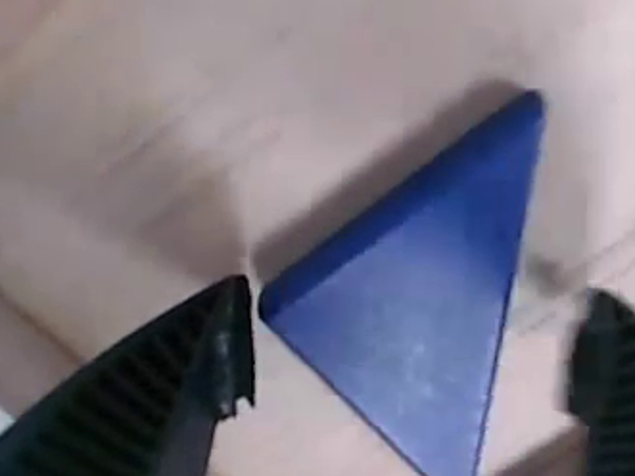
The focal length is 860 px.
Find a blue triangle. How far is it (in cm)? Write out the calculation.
Position in the image: (424, 317)
Opposite edges: (295, 263), (510, 306)
Size in the image = √((510 − 295)² + (306 − 263)²) = 219 px
Actual size ≈ 2.9 cm
Depth = focal length × actual size / size in the image = 860 × 2.9 / 219 = 11.4 cm
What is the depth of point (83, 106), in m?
0.11
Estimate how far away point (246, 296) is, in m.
0.12
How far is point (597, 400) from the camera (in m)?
0.10
